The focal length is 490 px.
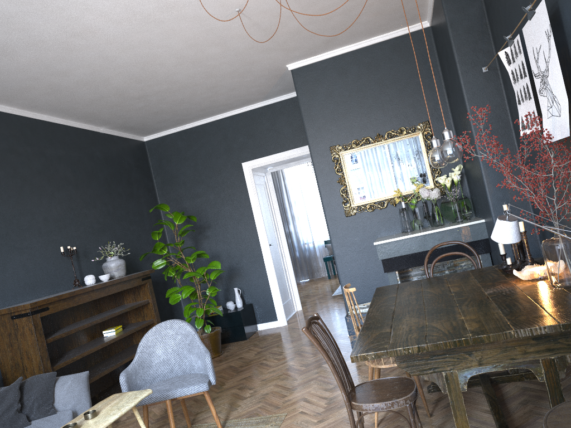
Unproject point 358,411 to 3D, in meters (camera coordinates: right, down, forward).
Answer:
(0.35, 0.91, 2.37)

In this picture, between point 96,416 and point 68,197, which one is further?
point 68,197

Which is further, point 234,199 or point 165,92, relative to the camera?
point 234,199

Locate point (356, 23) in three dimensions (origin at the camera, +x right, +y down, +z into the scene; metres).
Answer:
(0.66, -1.85, 4.59)

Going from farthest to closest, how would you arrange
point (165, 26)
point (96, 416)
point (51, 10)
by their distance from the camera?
point (165, 26) > point (51, 10) > point (96, 416)

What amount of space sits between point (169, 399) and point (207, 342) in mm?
2391

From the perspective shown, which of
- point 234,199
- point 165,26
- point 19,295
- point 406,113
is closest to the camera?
point 165,26

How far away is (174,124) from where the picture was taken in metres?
6.75

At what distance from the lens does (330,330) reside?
5772 mm

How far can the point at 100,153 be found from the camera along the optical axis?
19.6 feet

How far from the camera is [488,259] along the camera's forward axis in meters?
4.44

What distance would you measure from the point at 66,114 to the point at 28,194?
3.48 feet

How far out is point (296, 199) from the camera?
11.3 meters

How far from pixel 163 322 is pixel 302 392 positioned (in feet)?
3.99

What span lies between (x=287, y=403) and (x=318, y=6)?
316 centimetres

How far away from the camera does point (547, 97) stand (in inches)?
99.9

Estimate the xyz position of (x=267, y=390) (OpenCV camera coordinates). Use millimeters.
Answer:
(-152, 1412, 4142)

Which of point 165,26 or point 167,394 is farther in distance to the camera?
point 165,26

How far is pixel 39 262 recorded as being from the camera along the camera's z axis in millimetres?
4648

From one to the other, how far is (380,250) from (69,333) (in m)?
2.86

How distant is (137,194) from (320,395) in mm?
3997

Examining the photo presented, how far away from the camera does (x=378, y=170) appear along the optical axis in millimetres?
5166

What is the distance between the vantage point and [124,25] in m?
3.61
